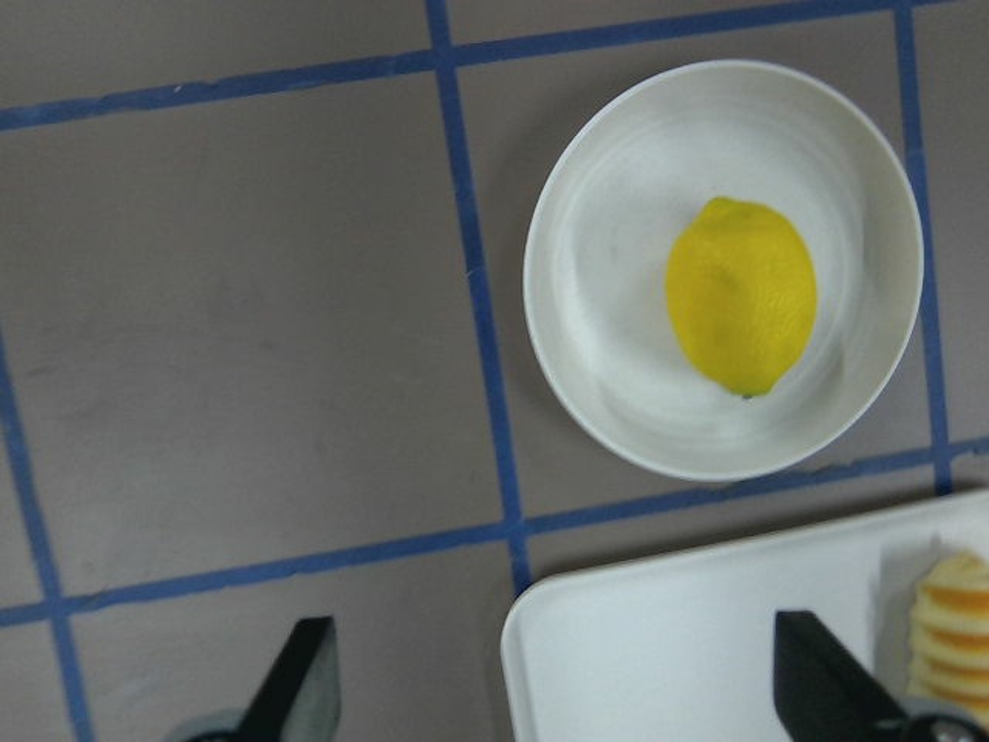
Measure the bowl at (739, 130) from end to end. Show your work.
True span ≈ 20.1 cm
Endpoints: (723, 61), (723, 479)
Apparent span = 479 − 61 = 418 px
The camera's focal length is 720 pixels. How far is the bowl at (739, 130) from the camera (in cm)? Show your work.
Depth = focal length × true span ÷ apparent span = 720 × 20.1 ÷ 418 = 34.6 cm
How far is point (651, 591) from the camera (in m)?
0.388
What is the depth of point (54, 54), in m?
0.334
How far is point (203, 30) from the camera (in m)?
0.338
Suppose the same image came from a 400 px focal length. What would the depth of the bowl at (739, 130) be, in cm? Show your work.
Depth = focal length × true span ÷ apparent span = 400 × 20.1 ÷ 418 = 19.2 cm
